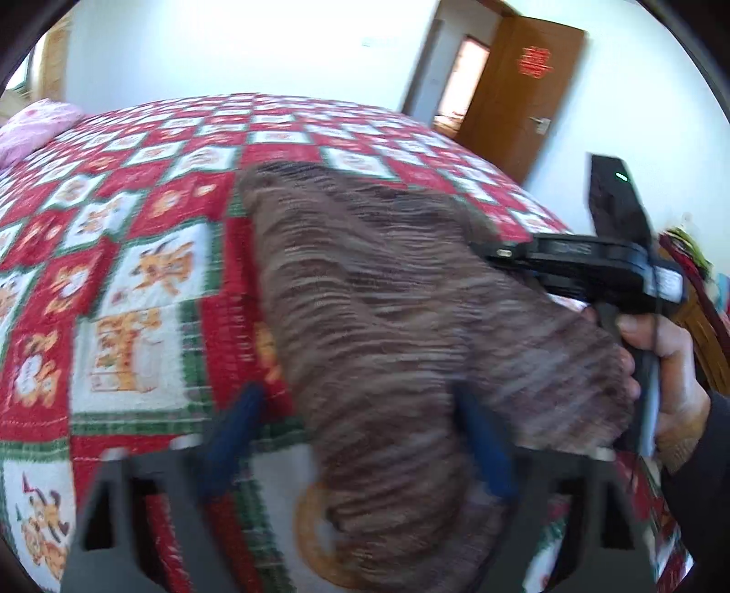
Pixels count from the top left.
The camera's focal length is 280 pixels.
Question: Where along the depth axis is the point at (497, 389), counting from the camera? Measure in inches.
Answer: I'd say 4.2 in.

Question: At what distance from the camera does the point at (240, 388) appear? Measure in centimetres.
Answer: The camera is 10.6 cm from the point at (240, 388).

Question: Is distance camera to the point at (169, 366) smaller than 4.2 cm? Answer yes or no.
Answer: No

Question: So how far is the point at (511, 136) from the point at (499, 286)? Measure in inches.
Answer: Approximately 91.7 in.

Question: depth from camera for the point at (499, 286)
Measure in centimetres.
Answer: It's 14.3 cm away.

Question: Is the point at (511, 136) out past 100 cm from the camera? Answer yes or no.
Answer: Yes

